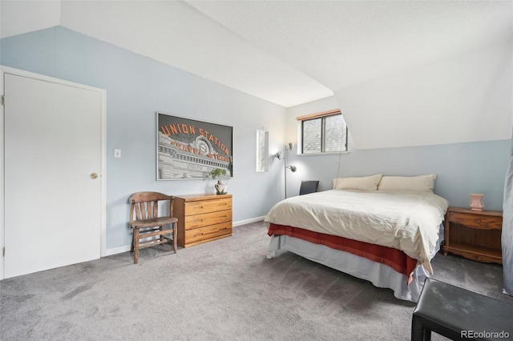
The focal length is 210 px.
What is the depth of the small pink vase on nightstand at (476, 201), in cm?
266.8
